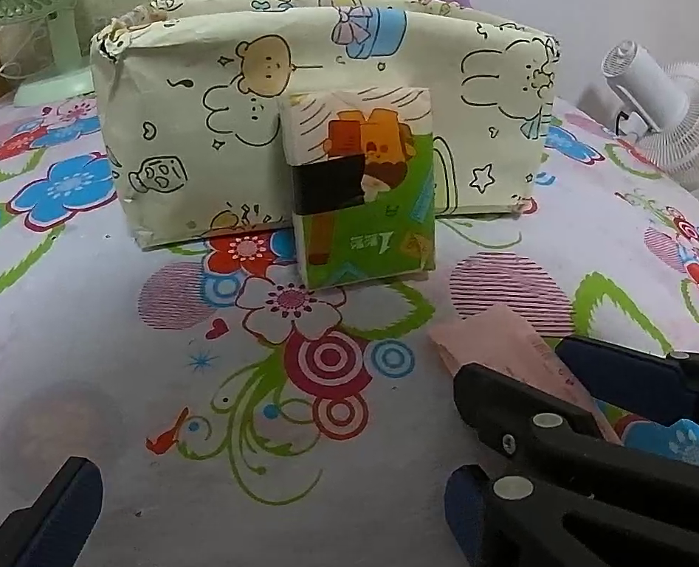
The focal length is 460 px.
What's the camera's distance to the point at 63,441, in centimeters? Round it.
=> roughly 12cm
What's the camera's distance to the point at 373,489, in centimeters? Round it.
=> roughly 12cm
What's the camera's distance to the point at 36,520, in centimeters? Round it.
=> roughly 7cm
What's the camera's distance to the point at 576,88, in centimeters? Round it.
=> roughly 77cm
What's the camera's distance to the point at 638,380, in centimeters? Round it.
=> roughly 12cm
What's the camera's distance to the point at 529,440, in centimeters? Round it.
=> roughly 9cm
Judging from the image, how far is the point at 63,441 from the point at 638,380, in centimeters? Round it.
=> roughly 18cm
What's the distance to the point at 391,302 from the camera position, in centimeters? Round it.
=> roughly 18cm
